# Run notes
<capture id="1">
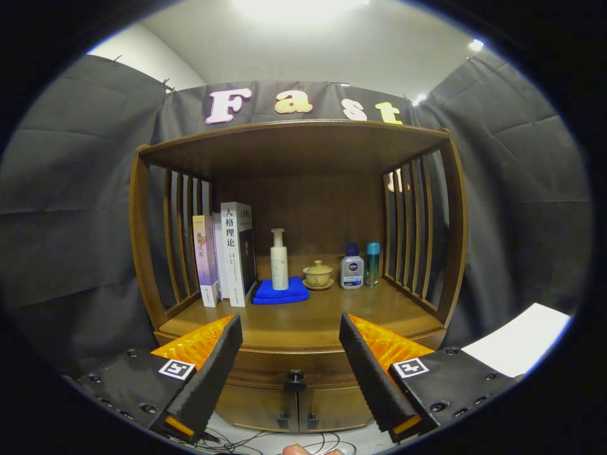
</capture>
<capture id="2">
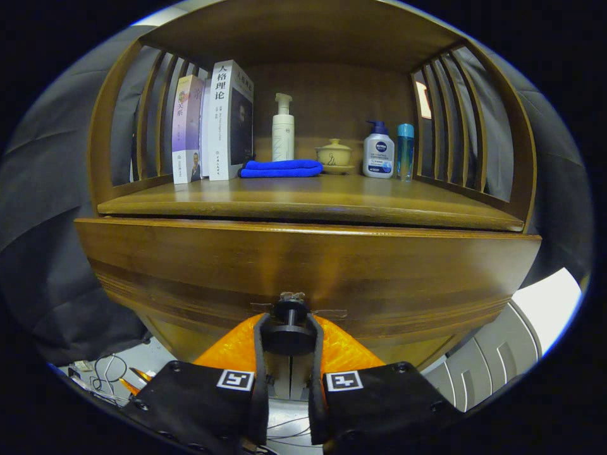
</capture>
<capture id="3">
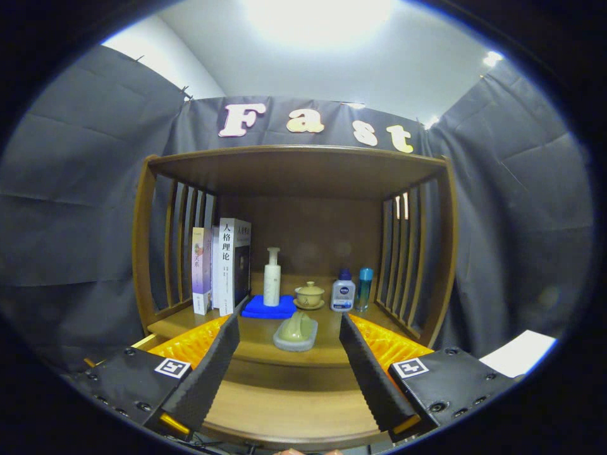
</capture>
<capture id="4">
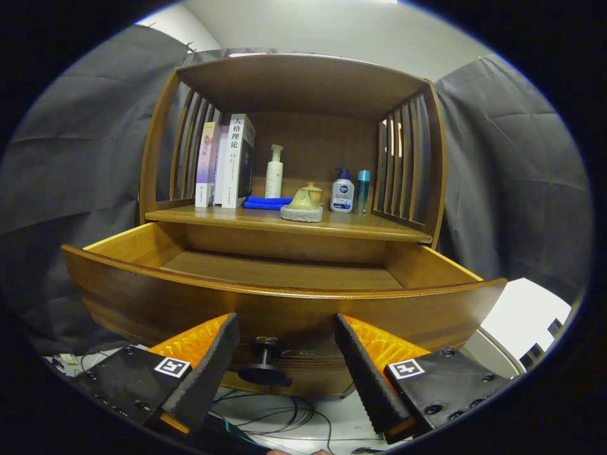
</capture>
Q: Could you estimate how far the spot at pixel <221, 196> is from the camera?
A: The spot at pixel <221, 196> lies at roughly 47.2 cm from the camera.
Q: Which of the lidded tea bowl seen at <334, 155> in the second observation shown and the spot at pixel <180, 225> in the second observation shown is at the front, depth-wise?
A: Of the spot at pixel <180, 225> in the second observation shown and the lidded tea bowl seen at <334, 155> in the second observation shown, the one nearer the lens is the spot at pixel <180, 225> in the second observation shown.
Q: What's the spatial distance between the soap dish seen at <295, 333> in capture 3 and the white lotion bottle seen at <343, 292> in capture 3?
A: Measured in 3D, the distance from the soap dish seen at <295, 333> in capture 3 to the white lotion bottle seen at <343, 292> in capture 3 is 22.8 cm.
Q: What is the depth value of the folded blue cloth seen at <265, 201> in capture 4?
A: Measured from the camera, the folded blue cloth seen at <265, 201> in capture 4 is 48.1 cm away.
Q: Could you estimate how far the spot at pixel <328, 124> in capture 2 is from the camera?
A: The spot at pixel <328, 124> in capture 2 appears at a camera distance of 42.9 cm.
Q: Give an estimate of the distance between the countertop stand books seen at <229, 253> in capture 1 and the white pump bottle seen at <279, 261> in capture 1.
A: The white pump bottle seen at <279, 261> in capture 1 lies at a distance from the countertop stand books seen at <229, 253> in capture 1 of about 13.9 cm.
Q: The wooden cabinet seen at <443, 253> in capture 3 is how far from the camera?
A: Measured from the camera, the wooden cabinet seen at <443, 253> in capture 3 is 28.6 cm away.
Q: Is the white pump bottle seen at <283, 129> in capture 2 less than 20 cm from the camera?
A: no
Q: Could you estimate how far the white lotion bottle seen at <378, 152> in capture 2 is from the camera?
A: From the lens, the white lotion bottle seen at <378, 152> in capture 2 is about 36.3 cm away.
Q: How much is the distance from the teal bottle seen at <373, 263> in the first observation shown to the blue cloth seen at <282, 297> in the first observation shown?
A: In the real scene, the teal bottle seen at <373, 263> in the first observation shown and the blue cloth seen at <282, 297> in the first observation shown are separated by 25.7 cm, point to point.
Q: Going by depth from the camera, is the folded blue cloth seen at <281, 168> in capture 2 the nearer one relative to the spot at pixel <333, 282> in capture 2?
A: no
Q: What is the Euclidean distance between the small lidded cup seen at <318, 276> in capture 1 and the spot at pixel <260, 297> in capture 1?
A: The Euclidean distance from the small lidded cup seen at <318, 276> in capture 1 to the spot at pixel <260, 297> in capture 1 measures 16.0 cm.
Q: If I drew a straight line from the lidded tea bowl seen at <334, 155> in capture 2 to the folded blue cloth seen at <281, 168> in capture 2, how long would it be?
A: Taking depth into account, the lidded tea bowl seen at <334, 155> in capture 2 and the folded blue cloth seen at <281, 168> in capture 2 are 11.6 cm apart.
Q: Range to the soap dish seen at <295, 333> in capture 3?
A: The camera sees the soap dish seen at <295, 333> in capture 3 at a depth of 31.5 cm.
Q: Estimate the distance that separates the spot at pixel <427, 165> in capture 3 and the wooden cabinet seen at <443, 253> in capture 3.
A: Taking depth into account, the spot at pixel <427, 165> in capture 3 and the wooden cabinet seen at <443, 253> in capture 3 are 17.1 cm apart.
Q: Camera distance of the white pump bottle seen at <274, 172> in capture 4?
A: The white pump bottle seen at <274, 172> in capture 4 has a depth from the camera of 52.4 cm.
